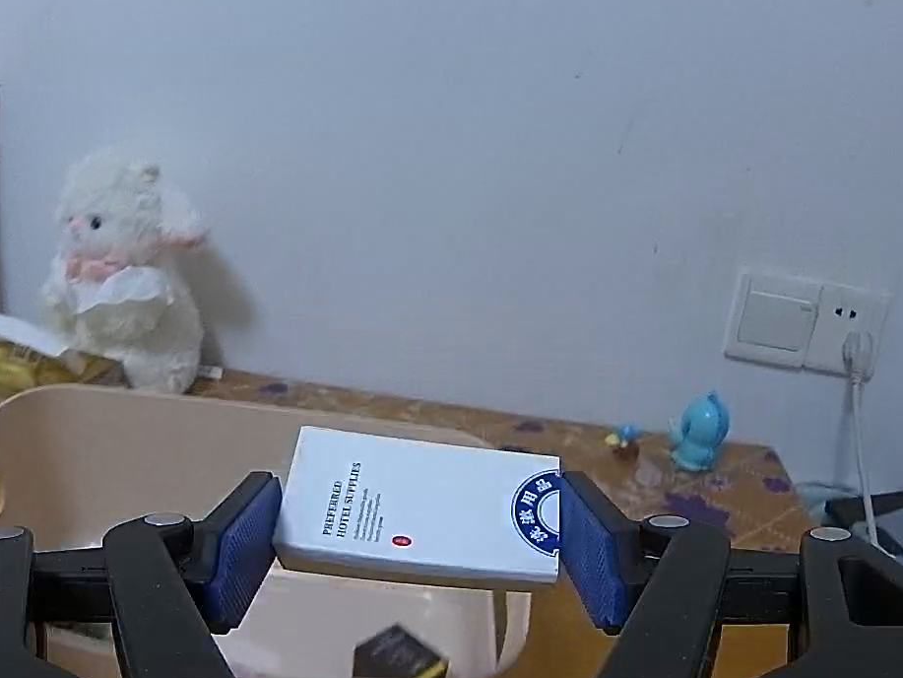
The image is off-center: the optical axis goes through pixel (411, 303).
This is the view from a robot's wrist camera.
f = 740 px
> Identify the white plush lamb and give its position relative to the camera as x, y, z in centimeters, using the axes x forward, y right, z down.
(58.0, -25.1, -2.3)
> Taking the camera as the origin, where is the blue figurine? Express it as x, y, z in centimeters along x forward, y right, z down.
(60.2, 24.6, 10.0)
